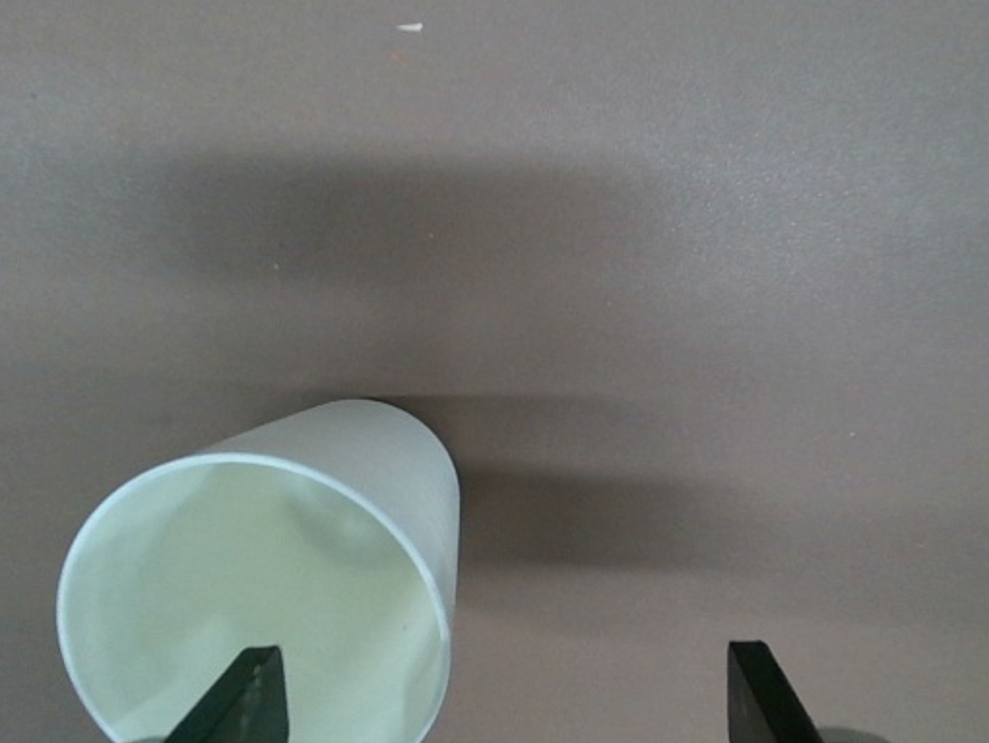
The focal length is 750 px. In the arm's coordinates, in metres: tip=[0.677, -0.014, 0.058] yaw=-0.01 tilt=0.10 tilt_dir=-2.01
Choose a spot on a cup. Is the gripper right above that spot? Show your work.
Cup: pixel (299, 536)
Spot straight below the gripper: (525, 542)
Offset right in the image ≈ -0.066 m
Offset up in the image ≈ 0.003 m
Image right, in the arm's axes = (cos(yaw), sin(yaw)) = (cos(-0.01), sin(-0.01)) = (1.000, -0.010)
Image up, in the arm's axes = (-sin(yaw), cos(yaw)) = (0.010, 1.000)
Move = offset right × image right + offset up × image up = -0.066 × (1.000, -0.010) + 0.003 × (0.010, 1.000) = (-0.066, 0.004) m
Target = tip + move = (0.677, -0.014) + (-0.066, 0.004) = (0.611, -0.010) m
Distance to move = √((-0.066)² + 0.004²) = 0.066 m
Lined up (within 0.02 m)? 0.066 ≥ 0.02, so no
